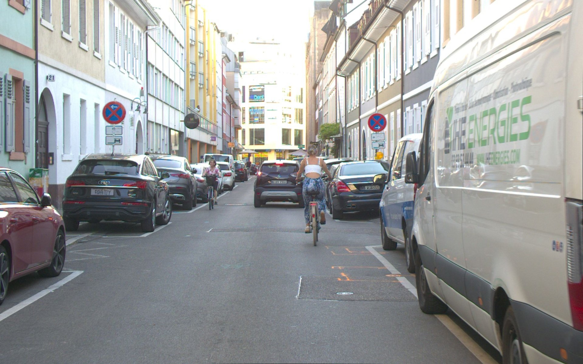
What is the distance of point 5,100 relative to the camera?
75.3 feet

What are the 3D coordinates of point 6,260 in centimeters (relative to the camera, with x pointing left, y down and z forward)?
(284, 82, 1045)

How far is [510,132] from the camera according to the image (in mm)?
5911

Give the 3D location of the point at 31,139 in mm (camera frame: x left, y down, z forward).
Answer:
(6312, -942, 25444)

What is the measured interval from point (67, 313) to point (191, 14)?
196 ft

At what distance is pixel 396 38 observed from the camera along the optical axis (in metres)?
50.5

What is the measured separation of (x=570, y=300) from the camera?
463 cm

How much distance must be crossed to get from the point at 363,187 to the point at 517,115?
2055 cm

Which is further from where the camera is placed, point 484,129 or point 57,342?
point 57,342

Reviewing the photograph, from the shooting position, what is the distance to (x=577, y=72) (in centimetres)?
452

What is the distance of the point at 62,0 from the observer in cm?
2899

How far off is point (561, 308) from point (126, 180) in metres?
16.9

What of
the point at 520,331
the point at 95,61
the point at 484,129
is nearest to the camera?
the point at 520,331

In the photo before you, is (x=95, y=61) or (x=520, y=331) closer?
(x=520, y=331)

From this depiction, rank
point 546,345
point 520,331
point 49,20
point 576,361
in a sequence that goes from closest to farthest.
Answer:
point 576,361
point 546,345
point 520,331
point 49,20

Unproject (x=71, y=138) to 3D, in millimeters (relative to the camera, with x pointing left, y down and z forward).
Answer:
(6339, -1158, 30208)

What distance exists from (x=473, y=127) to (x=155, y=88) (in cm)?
4250

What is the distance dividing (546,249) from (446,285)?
406cm

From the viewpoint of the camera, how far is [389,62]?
53804 mm

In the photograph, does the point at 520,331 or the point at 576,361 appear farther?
the point at 520,331

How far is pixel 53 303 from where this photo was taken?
11123 millimetres

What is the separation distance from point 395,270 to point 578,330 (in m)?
9.92

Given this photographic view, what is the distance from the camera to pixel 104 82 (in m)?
35.3
